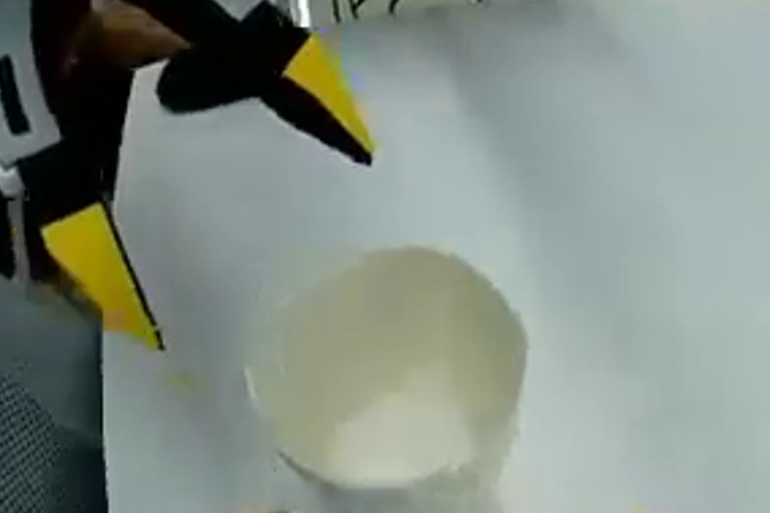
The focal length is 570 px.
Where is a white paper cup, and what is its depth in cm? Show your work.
Location: (386, 375)
Edges: (295, 467), (508, 307)
Size in the image = √((508 − 295)² + (467 − 307)²) = 266 px
True size ≈ 7.2 cm
Distance = focal length × true size / size in the image = 570 × 7.2 / 266 = 15.4 cm
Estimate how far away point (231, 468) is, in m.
0.226
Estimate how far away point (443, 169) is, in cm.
34.9
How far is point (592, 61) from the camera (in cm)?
43.7
